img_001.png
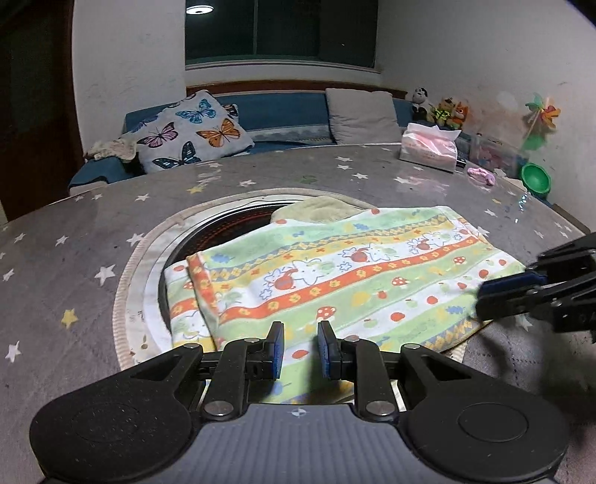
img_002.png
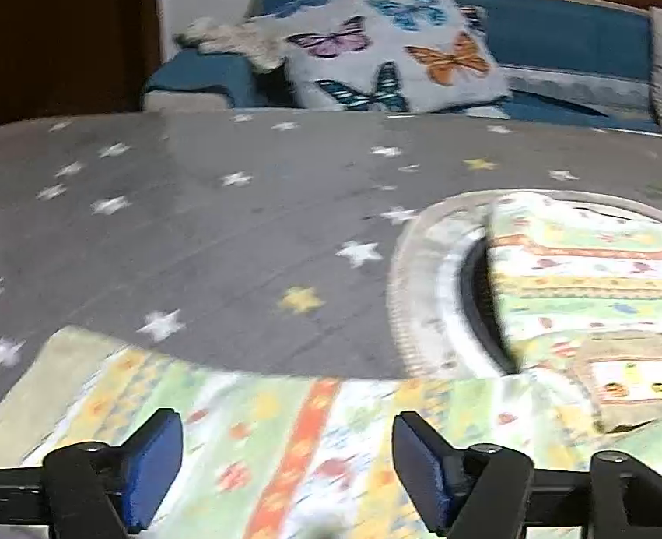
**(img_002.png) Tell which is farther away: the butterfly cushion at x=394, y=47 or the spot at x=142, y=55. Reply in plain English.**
The spot at x=142, y=55 is further.

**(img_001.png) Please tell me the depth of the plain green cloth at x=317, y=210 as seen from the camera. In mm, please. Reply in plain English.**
Somewhere near 319 millimetres.

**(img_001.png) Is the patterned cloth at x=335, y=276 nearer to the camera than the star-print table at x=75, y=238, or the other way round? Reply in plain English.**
The patterned cloth sits closer.

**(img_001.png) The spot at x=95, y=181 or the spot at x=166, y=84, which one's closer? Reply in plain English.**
The spot at x=95, y=181 is closer.

